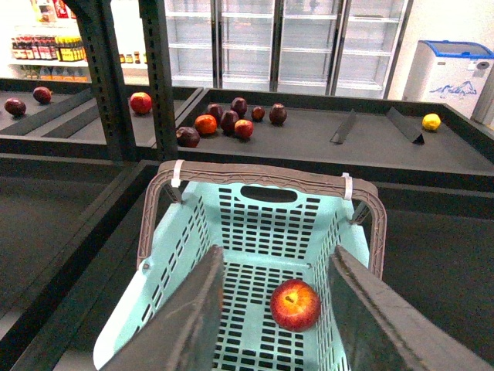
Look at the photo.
Query: Width across the apple at pixel (295,305), please.
Result: Just about 8.1 centimeters.
Query: What's nearer the camera in this picture, the apple at pixel (295,305) or the basket at pixel (255,224)?
Result: The apple is in front.
